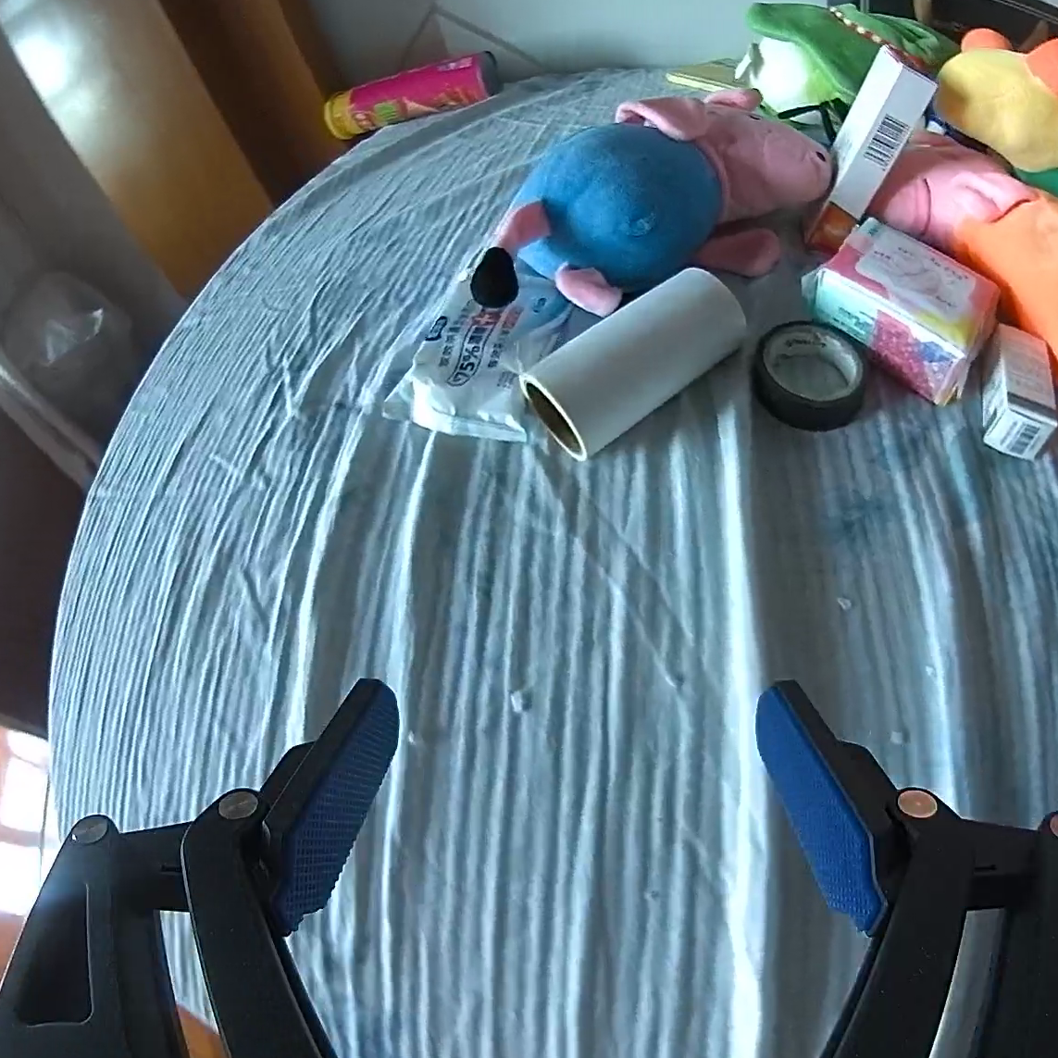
In the picture, would the white wipes packet be moved right or left to get to the white paper roll seen at (632, 360)? Answer: Right.
To get to the pink tissue pack, must the blue shirt seen at (646, 184) move right or left in the picture? Answer: Right.
To get the black tape roll seen at (813, 374) over to the blue shirt seen at (646, 184), would it have to go right or left in the image? Answer: Left.
Relative position in the image: is the blue shirt seen at (646, 184) right or left of the barcode? Answer: Left.
Is the white paper roll seen at (632, 360) too wide for a parallel gripper with a 0.02 m stroke? Write 1 for yes and 0 for no. Answer: 1
Reply with right or left: which side of the blue shirt seen at (646, 184) is the small white box seen at (1021, 392) on in the image? Answer: Right.
